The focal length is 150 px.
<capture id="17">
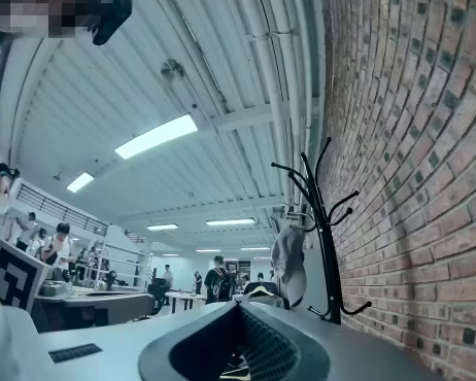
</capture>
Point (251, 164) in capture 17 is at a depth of 2685 millimetres.
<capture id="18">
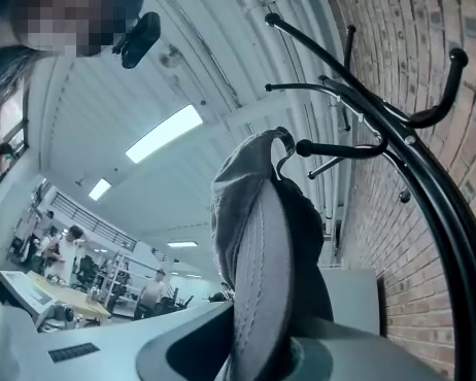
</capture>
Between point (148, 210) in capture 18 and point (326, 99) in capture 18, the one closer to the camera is point (326, 99) in capture 18.
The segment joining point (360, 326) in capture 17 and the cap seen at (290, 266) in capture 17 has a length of 825 millimetres.
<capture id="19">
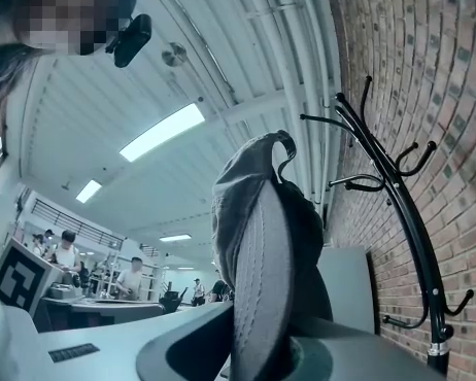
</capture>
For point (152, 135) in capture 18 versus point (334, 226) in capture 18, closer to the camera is point (152, 135) in capture 18.
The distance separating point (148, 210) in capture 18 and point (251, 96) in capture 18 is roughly 3331 millimetres.
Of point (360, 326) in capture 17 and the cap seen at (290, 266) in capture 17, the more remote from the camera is point (360, 326) in capture 17.
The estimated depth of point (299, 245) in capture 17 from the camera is 504 millimetres.
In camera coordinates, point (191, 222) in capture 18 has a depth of 3597 millimetres.
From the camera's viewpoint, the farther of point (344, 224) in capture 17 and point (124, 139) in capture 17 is point (124, 139) in capture 17.
